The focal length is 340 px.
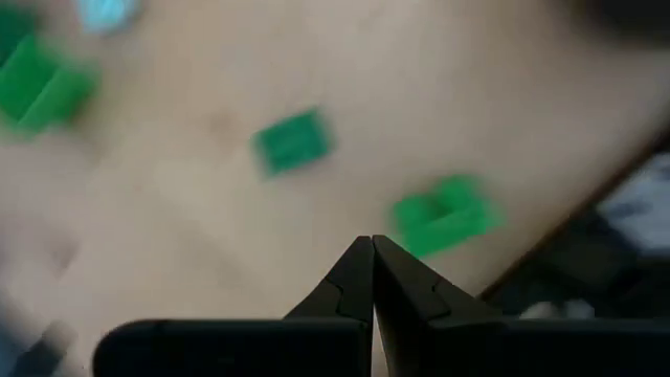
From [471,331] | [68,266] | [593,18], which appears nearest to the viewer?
[471,331]

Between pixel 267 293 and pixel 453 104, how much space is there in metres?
0.196

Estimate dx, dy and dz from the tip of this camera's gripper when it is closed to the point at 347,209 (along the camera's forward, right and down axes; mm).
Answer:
(139, -3, -5)

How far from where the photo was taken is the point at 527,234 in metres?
0.234

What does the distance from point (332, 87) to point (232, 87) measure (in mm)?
73

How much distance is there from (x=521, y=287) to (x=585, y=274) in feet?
0.123

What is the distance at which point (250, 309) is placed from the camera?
0.268 metres

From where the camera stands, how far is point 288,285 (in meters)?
0.261

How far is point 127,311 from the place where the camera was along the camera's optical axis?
0.927 feet

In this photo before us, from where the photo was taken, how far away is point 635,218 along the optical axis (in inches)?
8.14

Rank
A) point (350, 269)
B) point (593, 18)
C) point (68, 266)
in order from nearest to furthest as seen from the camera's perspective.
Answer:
1. point (350, 269)
2. point (593, 18)
3. point (68, 266)

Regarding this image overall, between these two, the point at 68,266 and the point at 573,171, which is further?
the point at 68,266

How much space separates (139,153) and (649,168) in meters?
0.348

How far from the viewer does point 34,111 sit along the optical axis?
234 mm

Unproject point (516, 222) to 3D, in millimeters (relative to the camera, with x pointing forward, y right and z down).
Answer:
(234, 125, 22)

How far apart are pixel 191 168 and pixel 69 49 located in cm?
13.2

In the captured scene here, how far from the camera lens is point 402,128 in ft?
0.774

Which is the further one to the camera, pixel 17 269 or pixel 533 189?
pixel 17 269

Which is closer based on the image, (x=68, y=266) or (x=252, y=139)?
(x=252, y=139)

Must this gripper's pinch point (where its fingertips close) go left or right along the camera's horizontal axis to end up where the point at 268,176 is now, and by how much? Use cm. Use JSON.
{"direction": "left", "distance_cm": 6.1}

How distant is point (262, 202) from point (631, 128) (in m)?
0.255

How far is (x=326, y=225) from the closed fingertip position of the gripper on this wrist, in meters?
0.144

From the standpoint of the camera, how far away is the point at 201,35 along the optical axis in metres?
0.245

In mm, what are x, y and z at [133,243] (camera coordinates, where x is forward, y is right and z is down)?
(274, -165, 43)

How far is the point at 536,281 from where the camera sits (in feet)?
0.740

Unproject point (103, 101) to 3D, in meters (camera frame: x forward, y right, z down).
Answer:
(0.261, -0.182, -0.070)

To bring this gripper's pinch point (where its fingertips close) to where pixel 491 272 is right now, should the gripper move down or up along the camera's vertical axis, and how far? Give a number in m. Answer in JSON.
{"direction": "down", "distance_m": 0.040}
